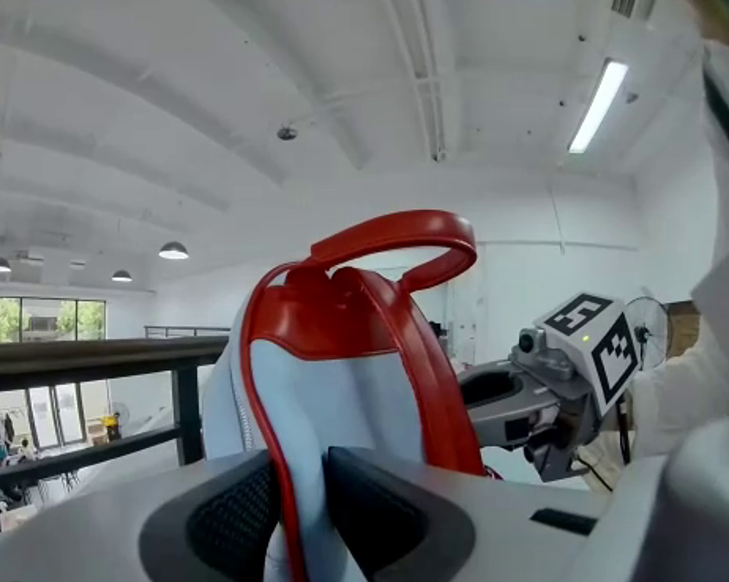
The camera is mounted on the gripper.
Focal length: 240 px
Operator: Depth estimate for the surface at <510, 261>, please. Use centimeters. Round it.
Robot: That's 340 cm.
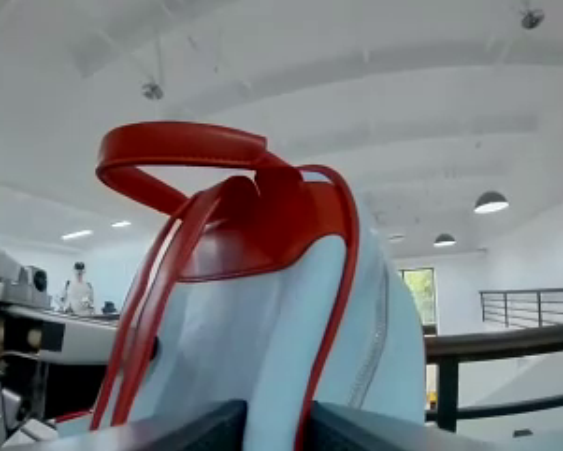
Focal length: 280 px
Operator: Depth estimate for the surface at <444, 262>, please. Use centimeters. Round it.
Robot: That's 782 cm.
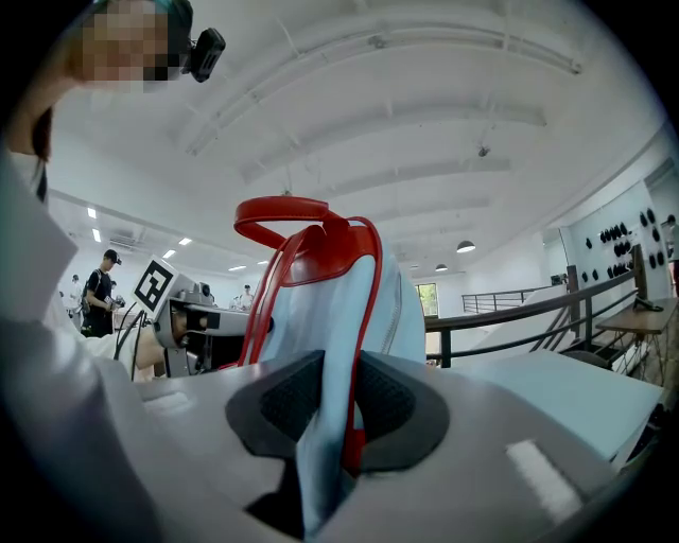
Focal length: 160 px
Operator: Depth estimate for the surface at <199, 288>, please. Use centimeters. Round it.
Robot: That's 21 cm.
